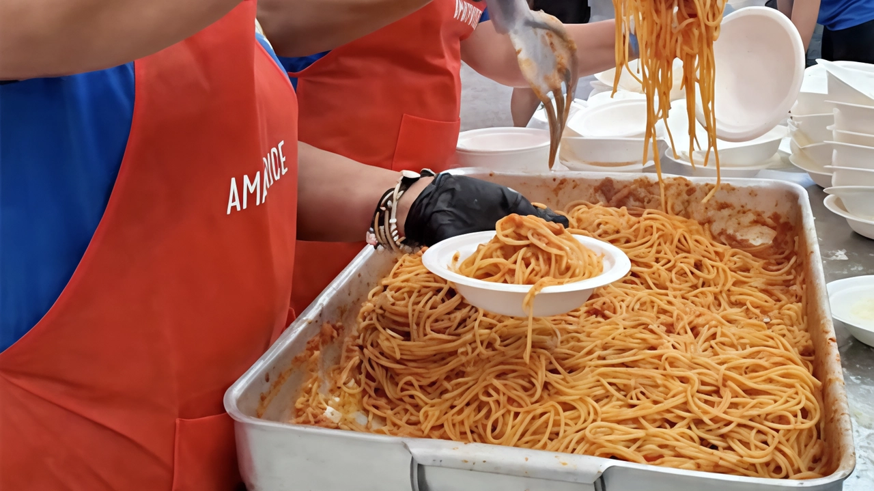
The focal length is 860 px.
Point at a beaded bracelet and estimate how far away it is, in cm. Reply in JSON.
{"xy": [390, 214], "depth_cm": 83.6}
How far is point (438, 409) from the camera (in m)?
0.74
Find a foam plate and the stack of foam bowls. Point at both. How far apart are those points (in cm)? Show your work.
Foam plate: pixel (518, 291), depth ≈ 67.7 cm
Stack of foam bowls: pixel (728, 150), depth ≈ 109.1 cm
Difference across the image ≈ 34.5 cm
Depth difference = 109.1 − 67.7 = 41.4 cm
Straight-line distance = √(difference across the image² + depth difference²) = √(34.5² + 41.4²) = 53.9 cm
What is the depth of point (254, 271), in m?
0.66
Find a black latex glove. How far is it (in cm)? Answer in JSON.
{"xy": [465, 209], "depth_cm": 82.8}
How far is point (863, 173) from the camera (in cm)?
94.4
